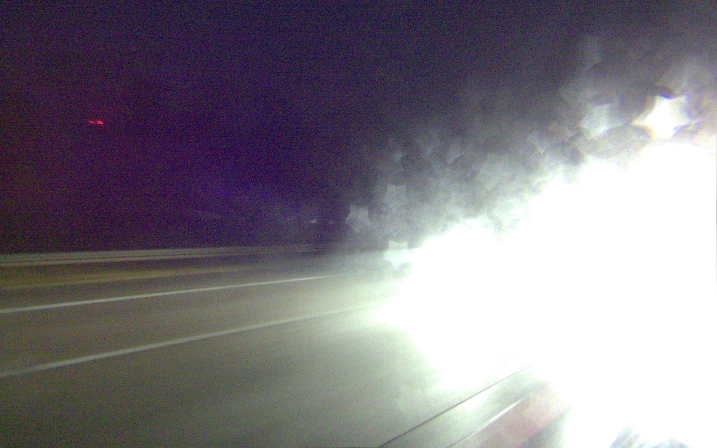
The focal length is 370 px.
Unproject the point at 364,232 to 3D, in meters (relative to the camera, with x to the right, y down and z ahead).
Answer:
(0.70, 0.85, 24.80)

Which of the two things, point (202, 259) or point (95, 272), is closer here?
point (95, 272)

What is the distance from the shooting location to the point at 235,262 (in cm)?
1395

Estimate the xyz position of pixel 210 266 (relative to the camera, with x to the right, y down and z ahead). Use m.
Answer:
(-4.82, 1.50, 12.47)

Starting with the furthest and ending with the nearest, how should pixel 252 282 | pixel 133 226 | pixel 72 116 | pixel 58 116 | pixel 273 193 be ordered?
pixel 273 193 → pixel 133 226 → pixel 58 116 → pixel 72 116 → pixel 252 282

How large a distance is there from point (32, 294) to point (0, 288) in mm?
1778

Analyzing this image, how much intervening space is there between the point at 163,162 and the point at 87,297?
12987 mm

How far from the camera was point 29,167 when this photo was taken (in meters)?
16.4

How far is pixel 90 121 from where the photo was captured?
1581 centimetres

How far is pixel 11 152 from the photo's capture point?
14183 millimetres

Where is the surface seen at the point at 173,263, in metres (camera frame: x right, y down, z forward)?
(-6.29, 1.47, 12.92)

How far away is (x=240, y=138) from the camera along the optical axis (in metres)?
22.3

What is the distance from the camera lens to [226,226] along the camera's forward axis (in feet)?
57.9

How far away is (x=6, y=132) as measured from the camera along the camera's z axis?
1426cm

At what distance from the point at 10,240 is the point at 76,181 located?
122 inches

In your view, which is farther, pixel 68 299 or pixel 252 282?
pixel 252 282

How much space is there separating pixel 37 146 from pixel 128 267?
845cm

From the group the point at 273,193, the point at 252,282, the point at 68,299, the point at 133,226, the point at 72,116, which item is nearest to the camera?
the point at 68,299

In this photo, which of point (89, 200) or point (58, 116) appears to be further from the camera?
point (89, 200)

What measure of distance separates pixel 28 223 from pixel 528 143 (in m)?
40.9

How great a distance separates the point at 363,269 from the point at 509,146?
34.8 m

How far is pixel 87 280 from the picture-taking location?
9.82 m

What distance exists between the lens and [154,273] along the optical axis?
35.6 ft
